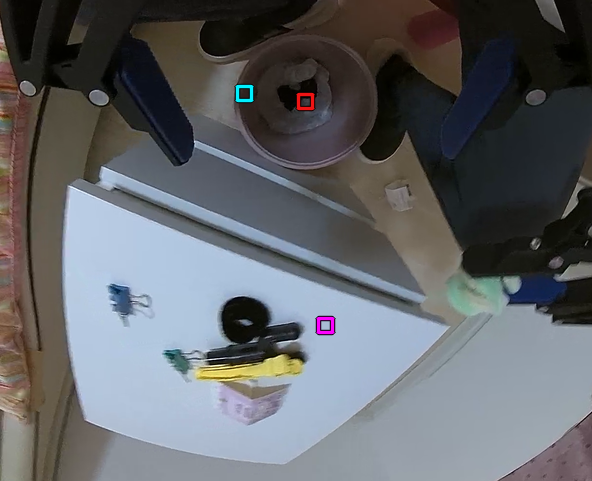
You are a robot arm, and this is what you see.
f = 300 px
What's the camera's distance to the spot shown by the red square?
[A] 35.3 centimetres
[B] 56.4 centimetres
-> [B] 56.4 centimetres
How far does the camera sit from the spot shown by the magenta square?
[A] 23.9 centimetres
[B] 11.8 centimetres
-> [A] 23.9 centimetres
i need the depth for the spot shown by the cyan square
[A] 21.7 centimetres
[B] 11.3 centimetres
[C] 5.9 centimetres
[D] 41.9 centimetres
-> [D] 41.9 centimetres
